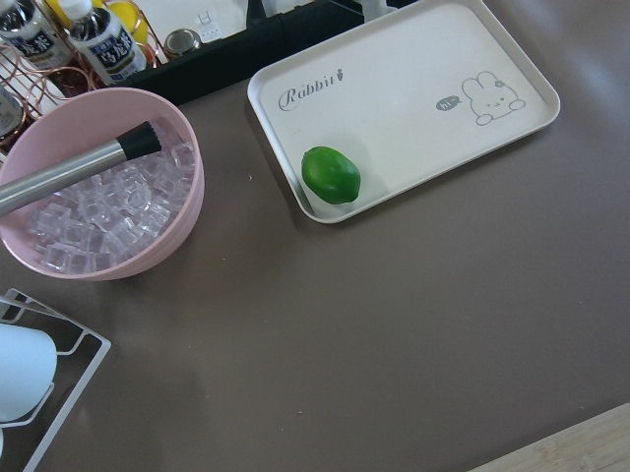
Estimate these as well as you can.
[request] From the camera's point of view, which is nearer: the pink ice bowl at (97, 197) or point (501, 62)?
[A] point (501, 62)
[B] the pink ice bowl at (97, 197)
[reply] [B] the pink ice bowl at (97, 197)
[request] What's the distance from my viewpoint to point (168, 439)?
[A] 0.300 m
[B] 0.431 m
[C] 0.209 m
[reply] [B] 0.431 m
[request] the camera and point (595, 386) less than 0.73 m apart?
[A] No
[B] Yes
[reply] [B] Yes
[request] How much deeper does point (209, 40) sit in the image than point (617, 422)?
[A] 0.427 m
[B] 0.172 m
[C] 0.271 m
[reply] [C] 0.271 m
[request] What's the range from the camera to point (390, 315)?
[A] 0.296 m
[B] 0.447 m
[C] 0.676 m
[reply] [B] 0.447 m
[request] What's the camera's distance to point (87, 202)?
[A] 0.208 m
[B] 0.451 m
[C] 0.977 m
[D] 0.096 m
[reply] [B] 0.451 m
